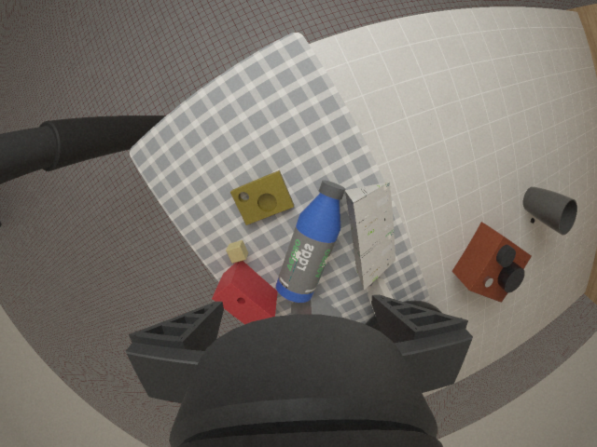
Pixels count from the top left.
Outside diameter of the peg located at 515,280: 4.7 cm
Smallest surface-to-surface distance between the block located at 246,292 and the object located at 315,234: 2.1 cm
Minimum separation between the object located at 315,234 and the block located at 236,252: 5.0 cm
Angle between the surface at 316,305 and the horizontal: 90 degrees
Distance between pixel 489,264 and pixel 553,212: 14.4 cm
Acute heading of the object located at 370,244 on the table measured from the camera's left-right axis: 78 degrees
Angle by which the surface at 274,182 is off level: 0 degrees
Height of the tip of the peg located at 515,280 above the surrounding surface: 2.2 cm
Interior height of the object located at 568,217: 9.4 cm
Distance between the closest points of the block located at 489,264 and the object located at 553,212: 5.9 cm
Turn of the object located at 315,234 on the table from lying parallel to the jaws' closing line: 71 degrees
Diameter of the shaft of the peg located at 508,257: 3.3 cm
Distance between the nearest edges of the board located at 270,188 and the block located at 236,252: 2.8 cm
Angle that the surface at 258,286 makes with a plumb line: 0 degrees
